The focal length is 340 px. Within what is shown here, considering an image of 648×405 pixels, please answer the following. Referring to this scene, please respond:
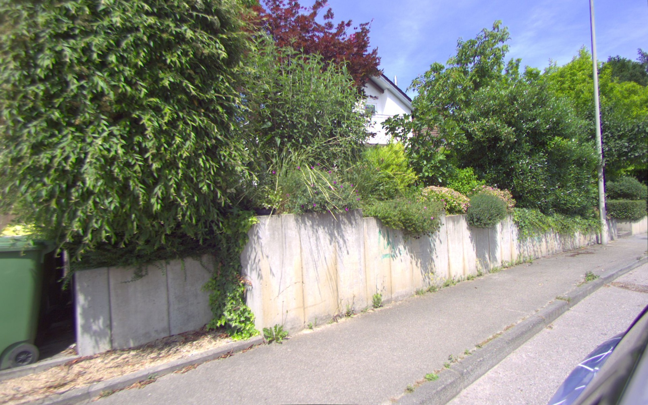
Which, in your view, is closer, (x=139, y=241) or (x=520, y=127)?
(x=139, y=241)

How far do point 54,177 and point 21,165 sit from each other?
0.21 meters

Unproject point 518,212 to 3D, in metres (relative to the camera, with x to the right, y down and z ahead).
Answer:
(4.24, 0.29, 7.14)

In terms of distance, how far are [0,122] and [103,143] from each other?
0.66m

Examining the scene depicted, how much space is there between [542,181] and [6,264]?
924 centimetres

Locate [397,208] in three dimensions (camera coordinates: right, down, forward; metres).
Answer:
(1.03, 0.13, 4.44)

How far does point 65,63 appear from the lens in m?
2.25

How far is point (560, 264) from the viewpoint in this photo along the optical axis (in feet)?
22.5

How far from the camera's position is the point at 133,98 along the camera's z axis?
241 centimetres

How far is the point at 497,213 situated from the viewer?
18.9ft

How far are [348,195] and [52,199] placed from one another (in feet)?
9.13

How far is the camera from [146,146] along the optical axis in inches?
98.3

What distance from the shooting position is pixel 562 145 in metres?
7.77

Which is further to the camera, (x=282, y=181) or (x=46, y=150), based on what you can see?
(x=282, y=181)

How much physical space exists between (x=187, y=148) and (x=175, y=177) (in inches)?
9.9

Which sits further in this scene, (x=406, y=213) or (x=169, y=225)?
(x=406, y=213)

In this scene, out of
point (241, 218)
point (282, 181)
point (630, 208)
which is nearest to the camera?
point (241, 218)

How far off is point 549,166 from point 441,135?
290cm

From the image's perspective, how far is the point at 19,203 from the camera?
2.16 metres

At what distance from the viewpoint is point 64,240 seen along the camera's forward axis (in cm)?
252

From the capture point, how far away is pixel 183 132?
8.85 ft

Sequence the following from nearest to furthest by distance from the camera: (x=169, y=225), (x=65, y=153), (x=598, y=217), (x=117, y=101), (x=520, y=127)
(x=65, y=153), (x=117, y=101), (x=169, y=225), (x=520, y=127), (x=598, y=217)

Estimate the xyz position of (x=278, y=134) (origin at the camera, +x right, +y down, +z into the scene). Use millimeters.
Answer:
(-520, -794, 4284)
